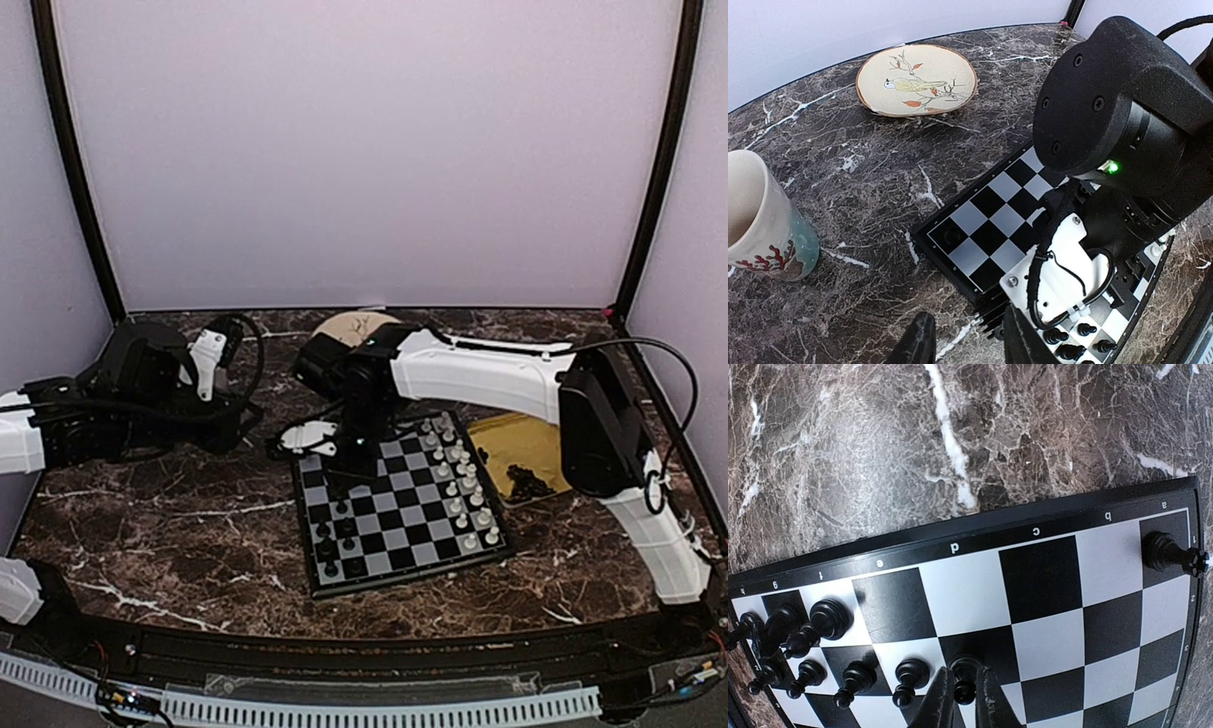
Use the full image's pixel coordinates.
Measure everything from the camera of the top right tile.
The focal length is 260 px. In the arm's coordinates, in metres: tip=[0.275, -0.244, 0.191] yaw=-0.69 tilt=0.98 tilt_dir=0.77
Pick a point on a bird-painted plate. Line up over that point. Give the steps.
Bird-painted plate: pixel (916, 79)
Where the gripper would land: (942, 324)
Offset right in the image: about -0.056 m
Offset up in the image: about 0.360 m
Image right, in the arm's axes = (cos(yaw), sin(yaw)) = (cos(-0.69), sin(-0.69)) = (0.771, -0.637)
Image up, in the arm's axes = (-sin(yaw), cos(yaw)) = (0.637, 0.771)
Move = offset right * image right + offset up * image up = -0.056 * (0.771, -0.637) + 0.360 * (0.637, 0.771) = (0.186, 0.313) m
New position = tip + move = (0.275, -0.244) + (0.186, 0.313) = (0.461, 0.069) m
Length of the move = sqrt(0.186^2 + 0.313^2) = 0.364 m
Lined up before moving (within 0.02 m)? 0.364 >= 0.02, so no
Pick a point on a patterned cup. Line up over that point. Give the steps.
Patterned cup: pixel (762, 220)
Where the gripper would land: (942, 324)
Offset right in the image: about -0.138 m
Offset up in the image: about 0.053 m
Image right, in the arm's axes = (cos(yaw), sin(yaw)) = (cos(-0.69), sin(-0.69)) = (0.771, -0.637)
Image up, in the arm's axes = (-sin(yaw), cos(yaw)) = (0.637, 0.771)
Move = offset right * image right + offset up * image up = -0.138 * (0.771, -0.637) + 0.053 * (0.637, 0.771) = (-0.073, 0.129) m
New position = tip + move = (0.275, -0.244) + (-0.073, 0.129) = (0.202, -0.115) m
Length of the move = sqrt((-0.073)^2 + 0.129^2) = 0.148 m
Lined up before moving (within 0.02 m)? 0.148 >= 0.02, so no
